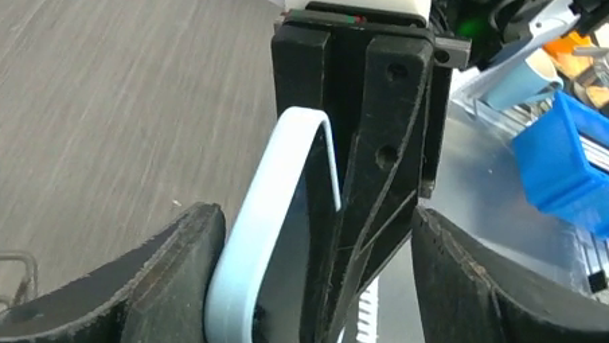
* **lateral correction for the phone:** left by 14 mm
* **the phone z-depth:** 122 mm
